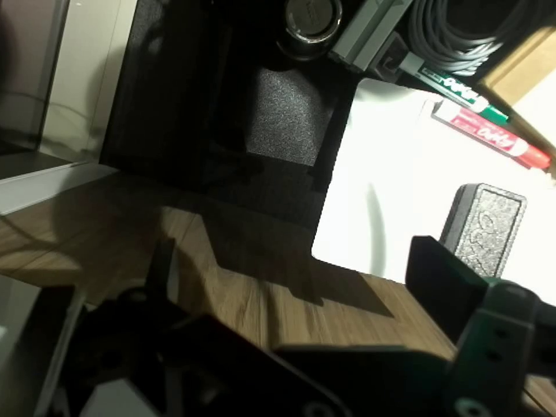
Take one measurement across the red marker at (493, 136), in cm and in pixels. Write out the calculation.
Real size ≈ 12.5 cm
Endpoints: (436, 106), (548, 166)
Size in the image = sqrt((548 - 436)^2 + (166 - 106)^2) = 127 px
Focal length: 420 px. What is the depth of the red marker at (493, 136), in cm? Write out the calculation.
Depth = focal length * real size / size in the image = 420 * 12.5 / 127 = 41.3 cm
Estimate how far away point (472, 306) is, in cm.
12.4
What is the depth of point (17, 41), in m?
0.478
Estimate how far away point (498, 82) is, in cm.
41.4
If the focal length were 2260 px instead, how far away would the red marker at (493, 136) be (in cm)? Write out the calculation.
Depth = focal length * real size / size in the image = 2260 * 12.5 / 127 = 222.4 cm
